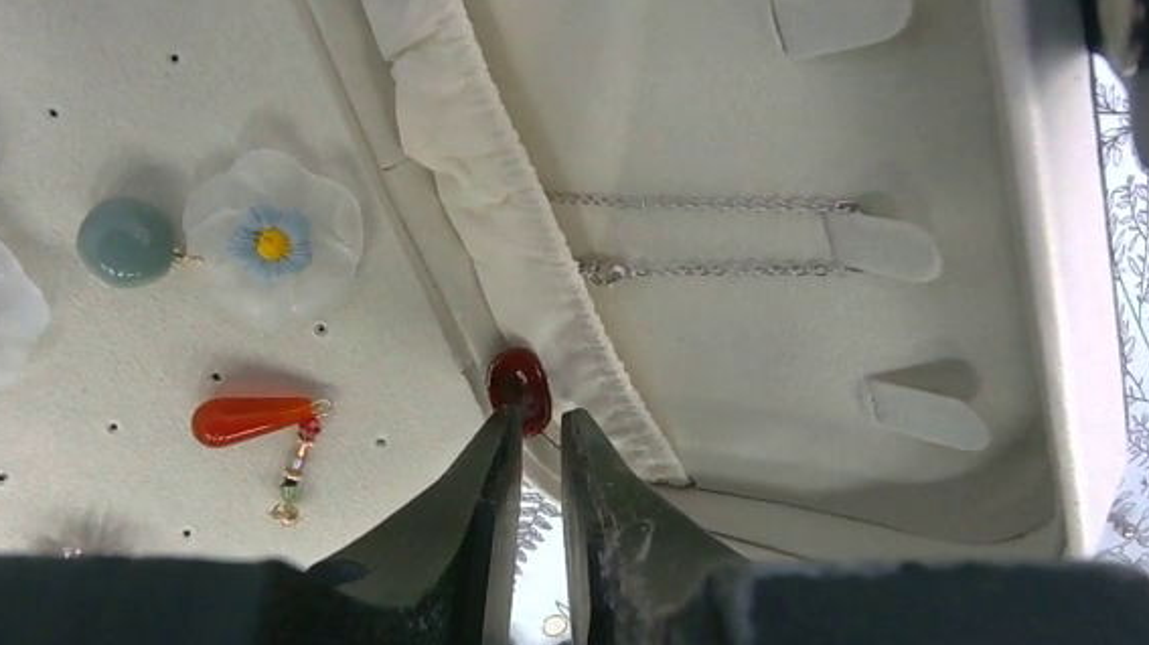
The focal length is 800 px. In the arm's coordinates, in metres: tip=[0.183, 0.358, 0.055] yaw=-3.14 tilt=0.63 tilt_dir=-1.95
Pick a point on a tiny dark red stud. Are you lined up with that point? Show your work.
Tiny dark red stud: pixel (513, 382)
Spot straight below the gripper: (534, 415)
Error right in the image ≈ -0.003 m
Error up in the image ≈ 0.006 m
Image right, in the arm's axes = (cos(yaw), sin(yaw)) = (cos(-3.14), sin(-3.14)) = (-1.000, -0.002)
Image up, in the arm's axes = (-sin(yaw), cos(yaw)) = (0.002, -1.000)
Move = error right × image right + error up × image up = -0.003 × (-1.000, -0.002) + 0.006 × (0.002, -1.000) = (0.003, -0.006) m
New position = tip + move = (0.183, 0.358) + (0.003, -0.006) = (0.186, 0.352) m
Length of the move = √(0.003² + (-0.006)²) = 0.007 m
Lined up (within 0.02 m)? 0.007 < 0.02, so yes
